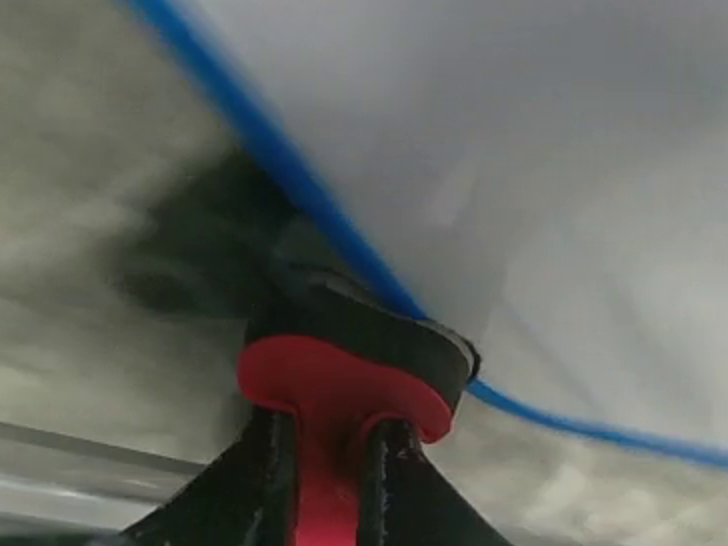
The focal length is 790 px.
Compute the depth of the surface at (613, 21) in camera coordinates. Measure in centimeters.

11.9 centimeters

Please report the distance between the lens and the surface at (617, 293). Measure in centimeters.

15.2 centimeters

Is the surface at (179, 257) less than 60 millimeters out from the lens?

No

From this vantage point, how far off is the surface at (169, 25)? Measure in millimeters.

106 millimeters

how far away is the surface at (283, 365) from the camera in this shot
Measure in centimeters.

12.2 centimeters

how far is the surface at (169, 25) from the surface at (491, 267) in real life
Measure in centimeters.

6.9 centimeters

